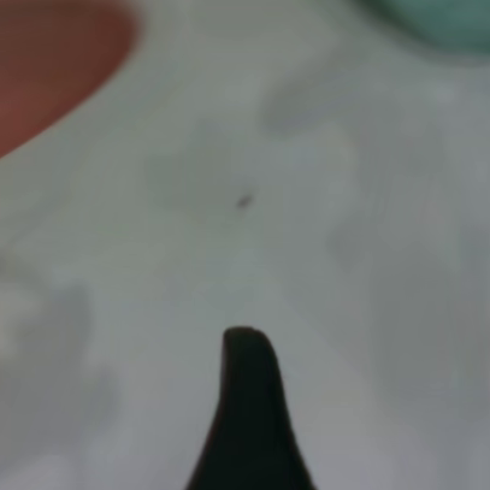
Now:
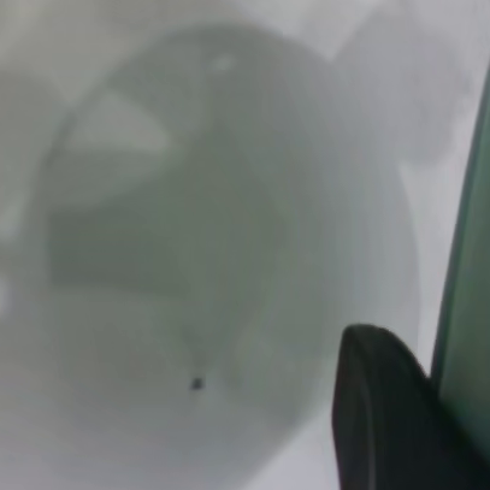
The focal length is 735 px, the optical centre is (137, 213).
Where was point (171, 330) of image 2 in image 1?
[235, 172]
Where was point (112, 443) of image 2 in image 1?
[194, 241]
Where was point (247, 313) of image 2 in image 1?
[288, 167]
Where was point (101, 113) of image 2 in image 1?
[190, 24]
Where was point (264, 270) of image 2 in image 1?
[301, 138]
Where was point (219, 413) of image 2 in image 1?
[267, 231]
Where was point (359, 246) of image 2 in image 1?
[374, 128]
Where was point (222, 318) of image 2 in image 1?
[270, 168]
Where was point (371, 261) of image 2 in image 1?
[383, 140]
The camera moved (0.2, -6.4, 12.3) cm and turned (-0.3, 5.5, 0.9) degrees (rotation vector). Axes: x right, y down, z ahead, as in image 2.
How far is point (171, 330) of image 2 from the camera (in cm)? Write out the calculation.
Same point in image 1: (235, 172)
Lens distortion: small
With the camera's turn undone = (235, 172) rotated by (0.3, -5.5, -0.9) degrees = (163, 168)
Shift in y = 168 - 330 = -162 px
Pixels from centre = 168 - 213 = -45 px
Depth = (focal length · move down - pixels from centre · move ahead) / shift = (735 · (-6.4) - (-45) · 12.3) / (-162) = (-4704 - (-553.5)) / (-162) = -4150.5 / (-162) = 25.6 cm
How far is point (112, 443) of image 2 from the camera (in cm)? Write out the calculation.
Same point in image 1: (194, 241)
Lens distortion: small
With the camera's turn undone = (194, 241) rotated by (0.3, -5.5, -0.9) degrees = (124, 237)
Shift in y = 237 - 443 = -206 px
Pixels from centre = 237 - 213 = 24 px
Depth = (focal length · move down - pixels from centre · move ahead) / shift = (735 · (-6.4) - 24 · 12.3) / (-206) = (-4704 - 295.2) / (-206) = -4999.2 / (-206) = 24.3 cm
